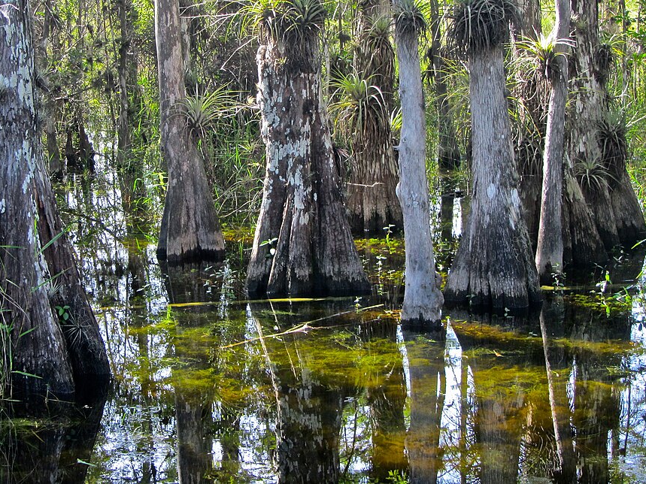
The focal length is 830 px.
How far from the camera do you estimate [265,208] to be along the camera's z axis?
11095 mm

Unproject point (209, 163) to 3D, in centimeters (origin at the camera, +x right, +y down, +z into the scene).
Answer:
(-203, -141, 1489)

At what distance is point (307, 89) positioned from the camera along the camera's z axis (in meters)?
10.9

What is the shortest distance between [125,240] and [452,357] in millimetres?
7841

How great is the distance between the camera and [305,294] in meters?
10.9

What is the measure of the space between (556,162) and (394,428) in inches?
206

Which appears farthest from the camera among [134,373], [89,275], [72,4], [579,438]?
[72,4]

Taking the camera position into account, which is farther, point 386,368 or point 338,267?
point 338,267

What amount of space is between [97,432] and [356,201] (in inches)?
342

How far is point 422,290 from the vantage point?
31.1 ft

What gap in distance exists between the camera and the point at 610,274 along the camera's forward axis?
11.6 meters

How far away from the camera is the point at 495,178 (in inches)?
396

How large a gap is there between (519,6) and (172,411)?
243 inches

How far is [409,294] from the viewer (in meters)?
9.56

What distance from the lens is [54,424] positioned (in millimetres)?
7187

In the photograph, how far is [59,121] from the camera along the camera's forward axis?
21.4 meters

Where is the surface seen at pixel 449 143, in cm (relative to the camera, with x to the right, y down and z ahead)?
(322, -250, 2138)

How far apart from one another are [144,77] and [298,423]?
19.3 meters

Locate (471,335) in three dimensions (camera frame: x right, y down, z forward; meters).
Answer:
(1.65, 1.04, 9.35)

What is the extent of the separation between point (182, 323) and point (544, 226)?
193 inches

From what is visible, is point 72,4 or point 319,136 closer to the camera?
point 319,136

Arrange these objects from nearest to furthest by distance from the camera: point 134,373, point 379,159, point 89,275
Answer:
point 134,373, point 89,275, point 379,159

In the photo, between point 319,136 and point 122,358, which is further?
point 319,136
